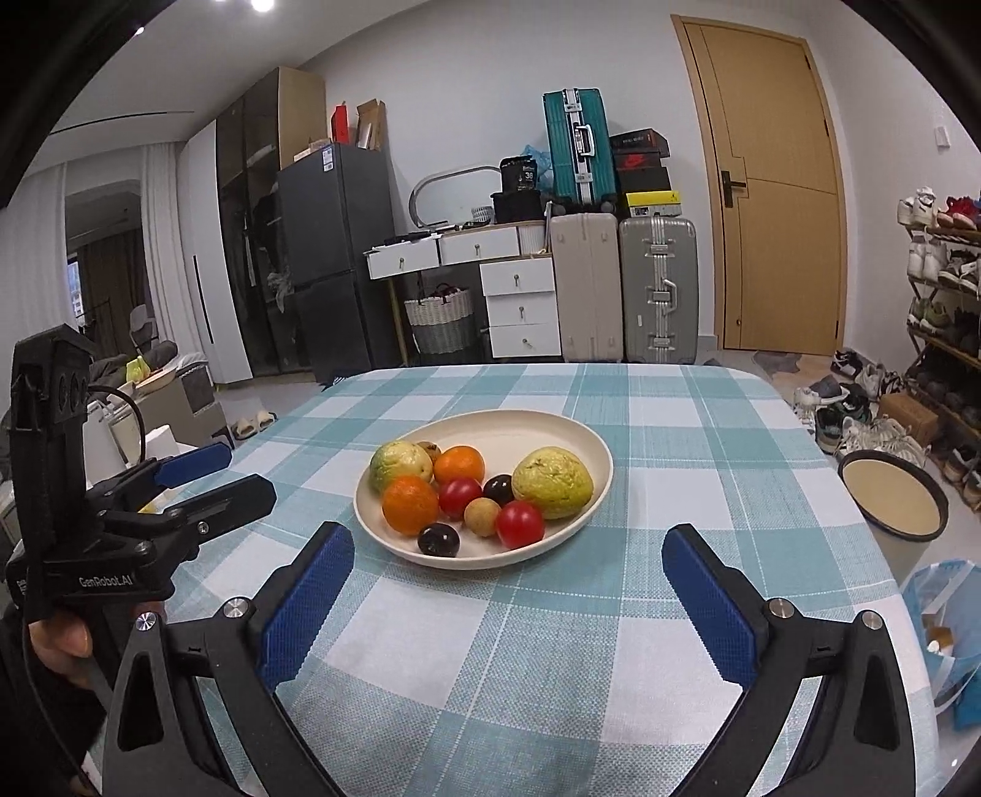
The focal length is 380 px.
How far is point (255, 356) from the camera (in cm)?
285.5
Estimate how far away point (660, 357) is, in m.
1.725
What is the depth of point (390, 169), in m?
2.134
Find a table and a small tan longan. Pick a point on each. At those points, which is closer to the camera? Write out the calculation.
Table: at (675, 430), depth ≈ 34.6 cm
Small tan longan: at (482, 517), depth ≈ 23.2 cm
Comparison: 23.2 < 34.6
Answer: small tan longan
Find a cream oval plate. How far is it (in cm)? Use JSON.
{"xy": [540, 430], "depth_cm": 35.2}
